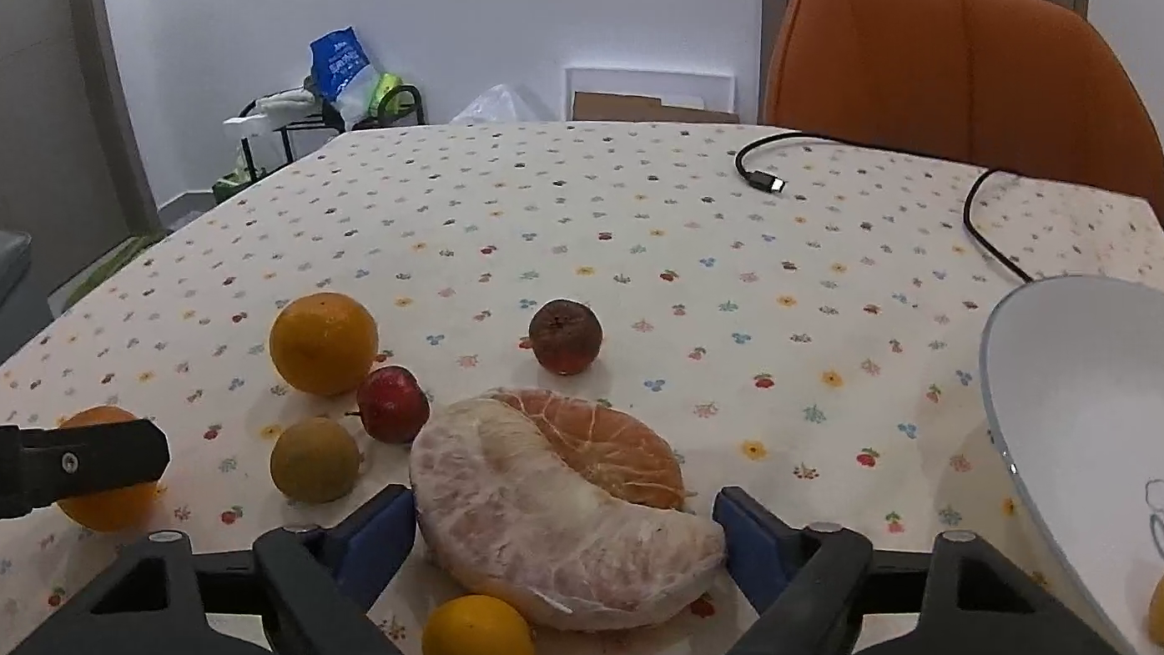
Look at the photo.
### Work out how far the dark brown fruit seen at (566, 335) is from the camera's viewpoint. Measure in cm.
21

### Which one is farther, camera-wise: the peeled pomelo seen at (556, 489) or the red fruit seen at (392, 403)?
red fruit

### The small yellow-orange fruit seen at (478, 636) or the white bowl seen at (1083, 398): which one is nearer the camera?
small yellow-orange fruit

### Estimate the true distance between the red fruit seen at (392, 403) and the orange chair seen at (957, 63). Measure in cm.
60

